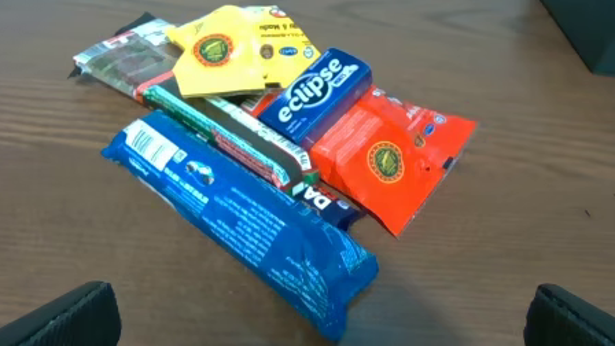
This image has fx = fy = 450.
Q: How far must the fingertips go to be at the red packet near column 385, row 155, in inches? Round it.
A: Distance is 8 inches.
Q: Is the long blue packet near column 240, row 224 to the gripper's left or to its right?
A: left
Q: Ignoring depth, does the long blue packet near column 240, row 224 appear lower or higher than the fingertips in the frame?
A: The long blue packet near column 240, row 224 is higher in the frame.
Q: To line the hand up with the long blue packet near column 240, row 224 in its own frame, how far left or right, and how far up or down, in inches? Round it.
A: You'd move 2 inches to the left and 3 inches down.
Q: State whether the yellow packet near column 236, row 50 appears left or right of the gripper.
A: Easy: left.
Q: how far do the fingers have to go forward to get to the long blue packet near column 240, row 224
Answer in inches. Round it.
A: Still 5 inches.
